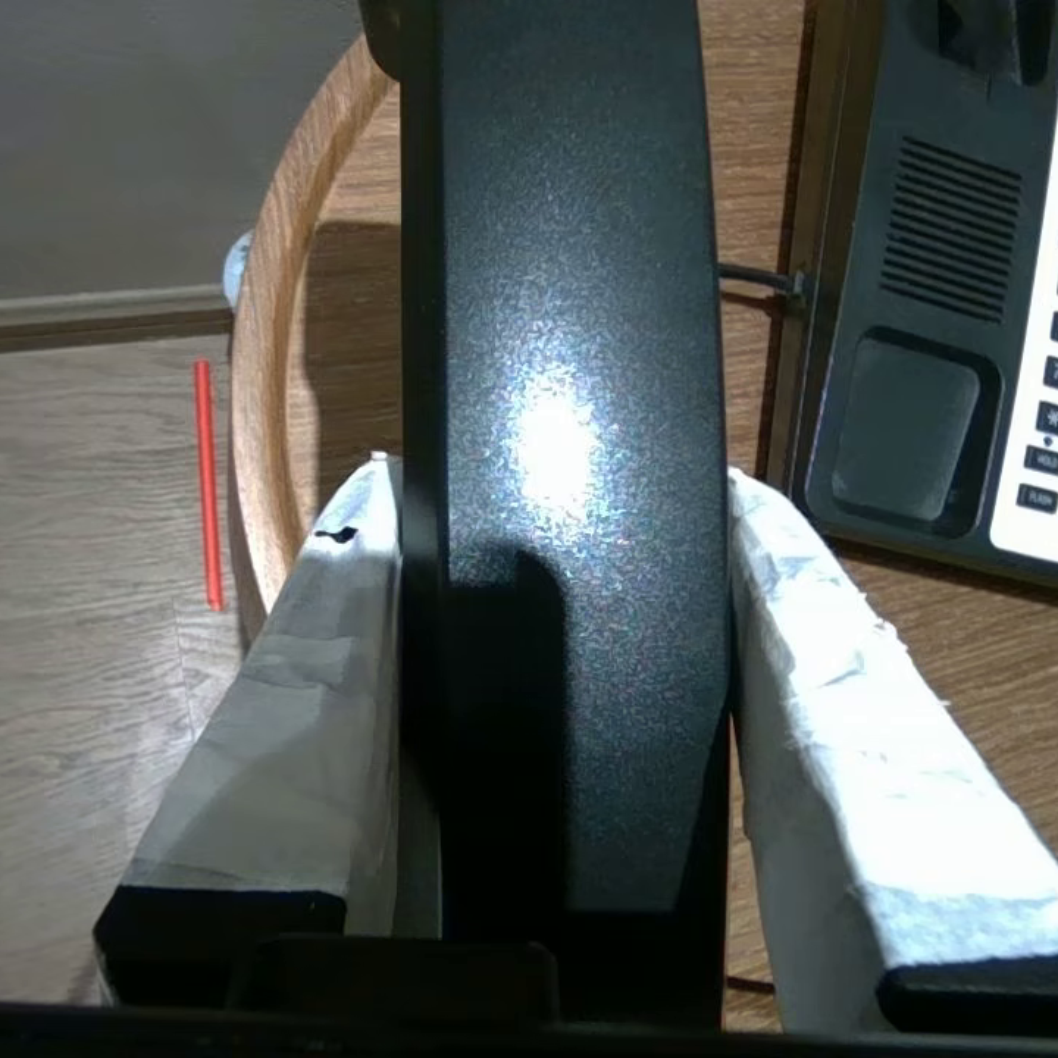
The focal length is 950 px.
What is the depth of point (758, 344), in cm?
31.5
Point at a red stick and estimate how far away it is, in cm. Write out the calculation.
Position in the image: (203, 369)
Opposite edges: (200, 359), (215, 610)
Apparent size = sqrt((215 - 200)^2 + (610 - 359)^2) = 251 px
Physical size ≈ 23.8 cm
Distance from the camera = focal length * physical size / apparent size = 950 * 23.8 / 251 = 90.1 cm
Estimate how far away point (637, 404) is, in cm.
9.4
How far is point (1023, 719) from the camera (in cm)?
32.5
